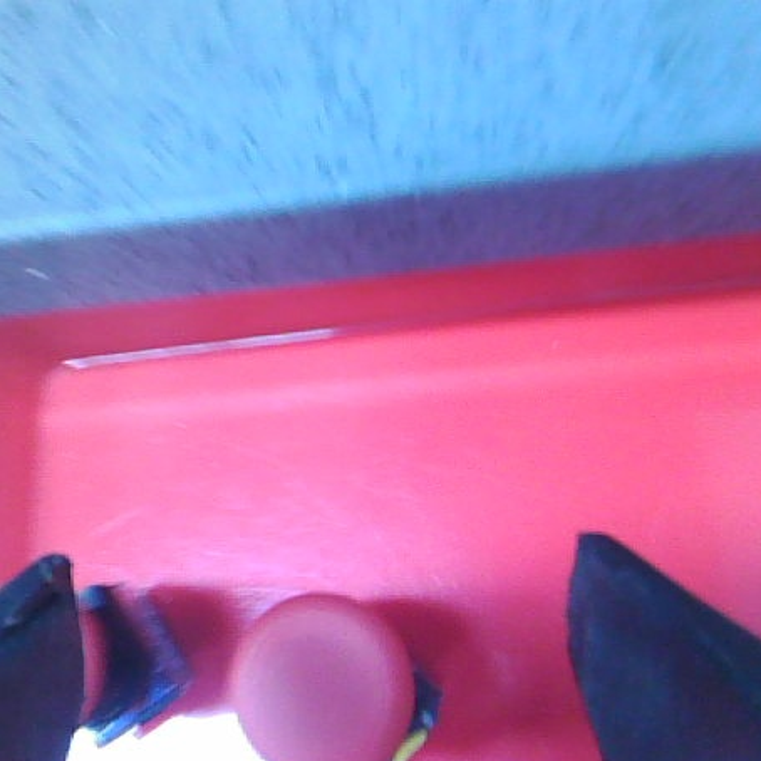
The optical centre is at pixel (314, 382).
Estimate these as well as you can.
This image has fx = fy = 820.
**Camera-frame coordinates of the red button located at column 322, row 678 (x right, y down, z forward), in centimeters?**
(0.2, 5.8, 16.4)

